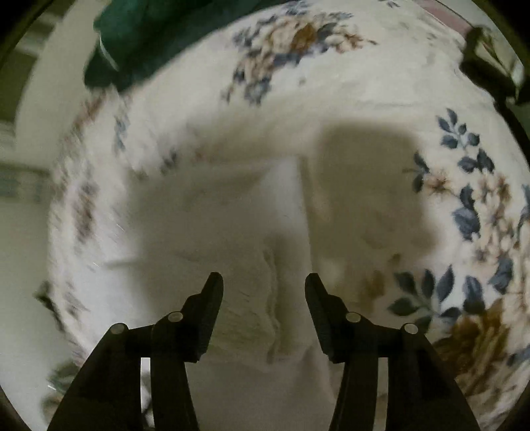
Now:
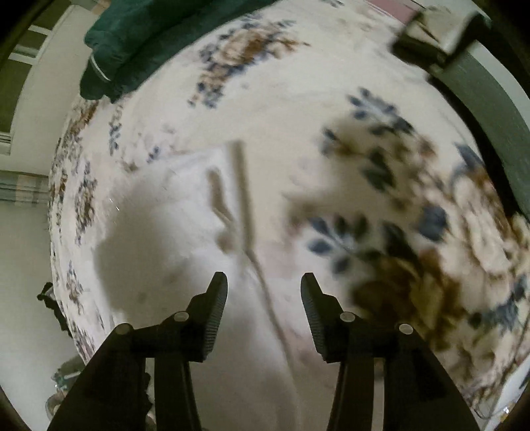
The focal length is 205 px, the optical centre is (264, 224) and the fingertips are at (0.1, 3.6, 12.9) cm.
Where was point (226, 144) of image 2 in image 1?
[278, 155]
